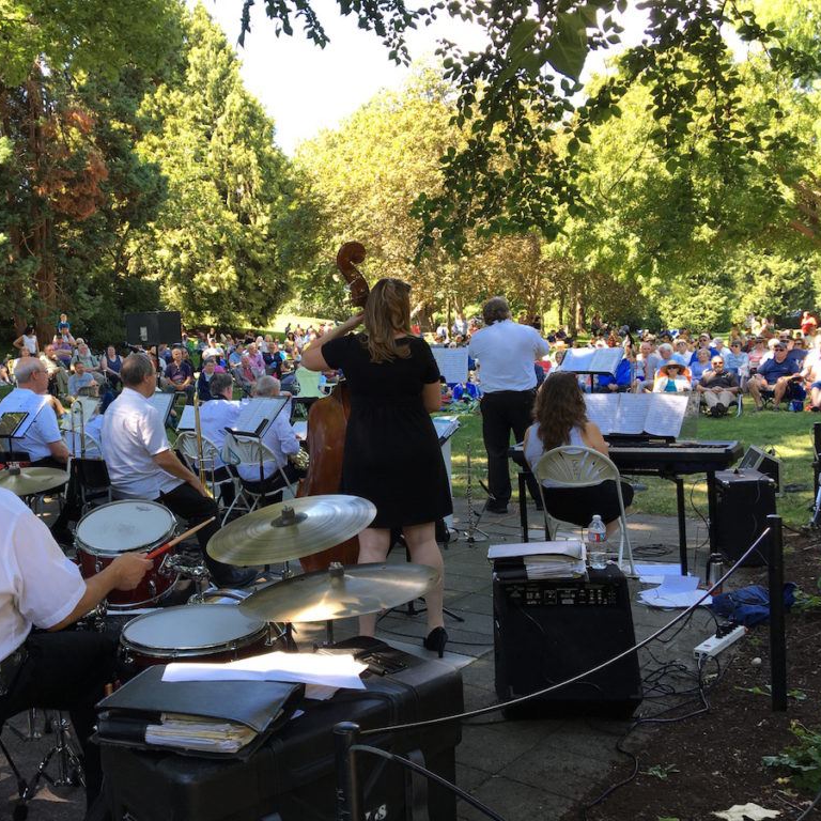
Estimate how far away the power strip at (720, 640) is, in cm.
406.6
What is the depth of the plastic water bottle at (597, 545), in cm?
548.8
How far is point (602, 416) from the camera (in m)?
6.262
